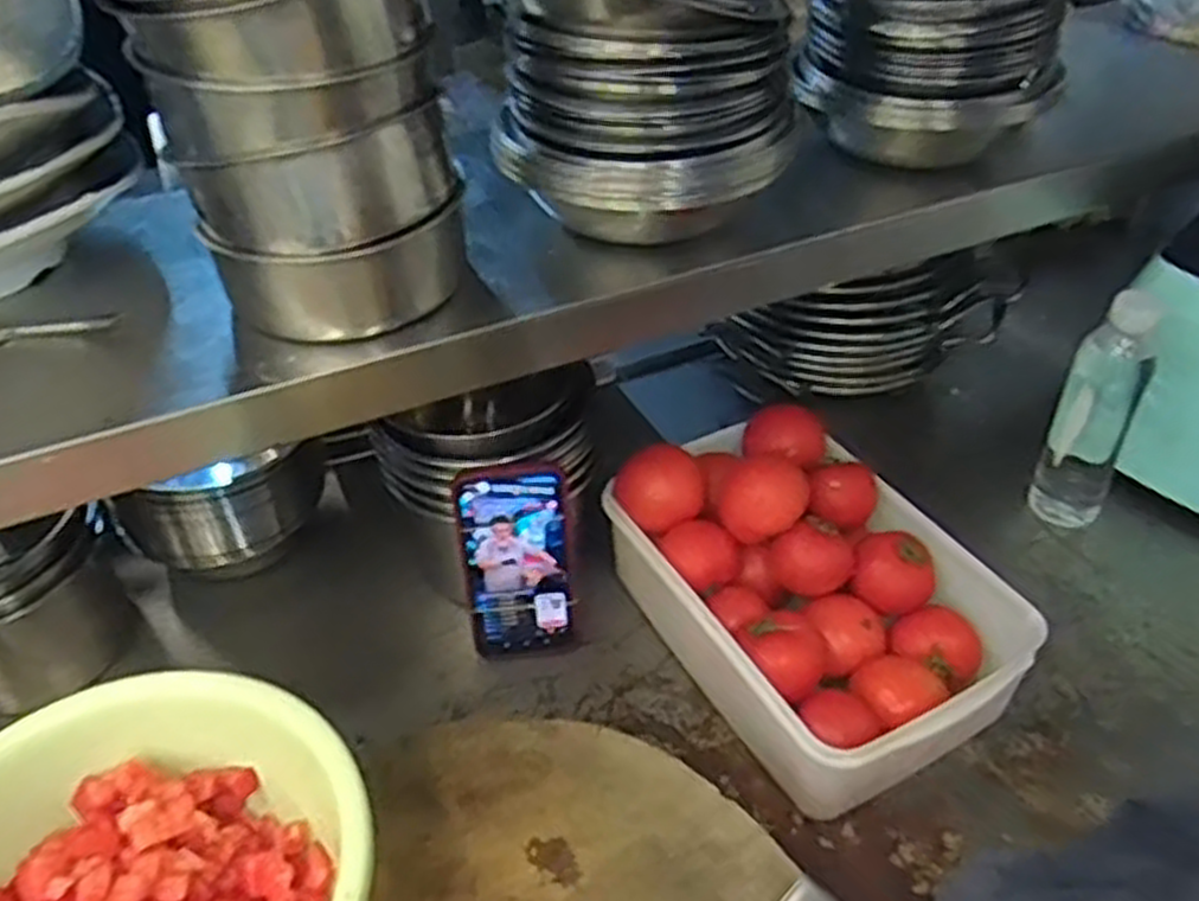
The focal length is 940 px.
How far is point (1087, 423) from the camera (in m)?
0.735
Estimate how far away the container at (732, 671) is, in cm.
69.3
